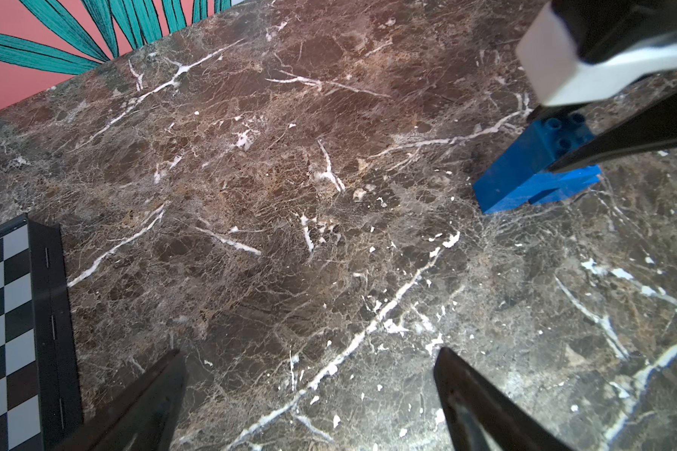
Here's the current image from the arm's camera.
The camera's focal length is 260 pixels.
[request] From where this photo was taken, how far away is the black-and-white chessboard at pixel (x=15, y=390)?
a. 0.219 m
b. 0.111 m
[reply] a. 0.219 m
[request] I need to center on the black-and-white chessboard at pixel (x=15, y=390). Shift left or right?
a. right
b. left
[reply] b. left
[request] Up or down in my own frame, to aim at the black-and-white chessboard at pixel (x=15, y=390)?
a. down
b. up
[reply] a. down
